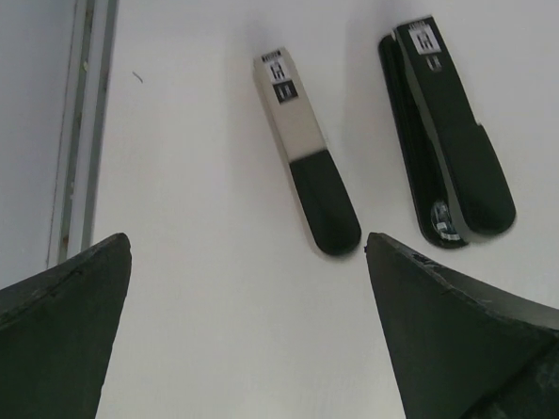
Q: The black stapler length?
a: 23.2 cm b: 14.0 cm c: 38.2 cm
A: b: 14.0 cm
